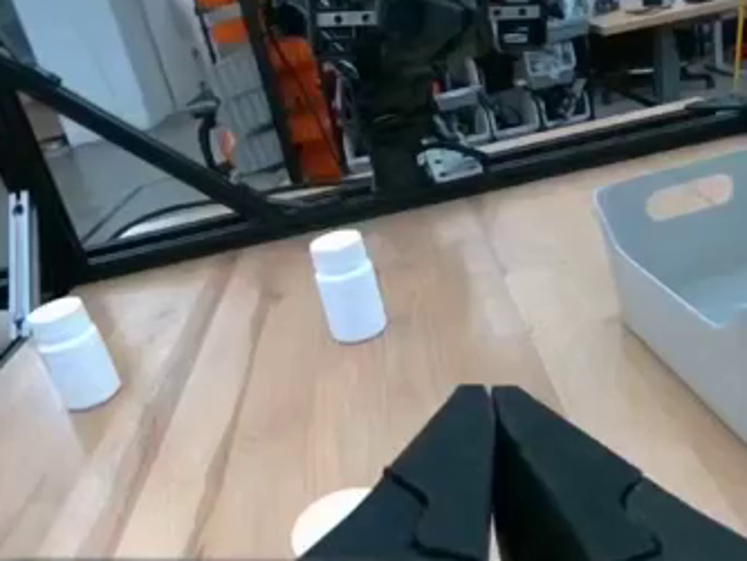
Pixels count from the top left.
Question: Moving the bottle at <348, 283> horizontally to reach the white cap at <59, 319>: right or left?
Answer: Left.

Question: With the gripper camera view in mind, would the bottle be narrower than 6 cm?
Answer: Yes.

